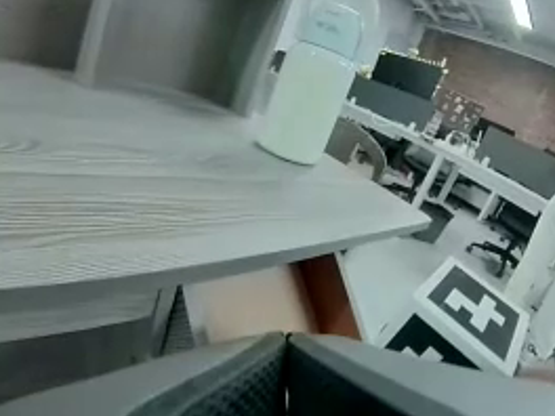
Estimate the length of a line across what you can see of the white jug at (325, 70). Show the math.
True size ~ 7.4 cm
Opposite edges: (287, 54), (351, 81)
Size in pixels = sqrt((351 - 287)**2 + (81 - 54)**2) = 69 px
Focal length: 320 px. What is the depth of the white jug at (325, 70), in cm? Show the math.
Depth = focal length * true size / size in pixels = 320 * 7.4 / 69 = 34.3 cm
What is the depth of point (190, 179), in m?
0.221
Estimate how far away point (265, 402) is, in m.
0.091
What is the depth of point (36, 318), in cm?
13.2
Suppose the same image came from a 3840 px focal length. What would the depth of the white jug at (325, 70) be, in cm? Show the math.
Depth = focal length * true size / size in pixels = 3840 * 7.4 / 69 = 411.8 cm
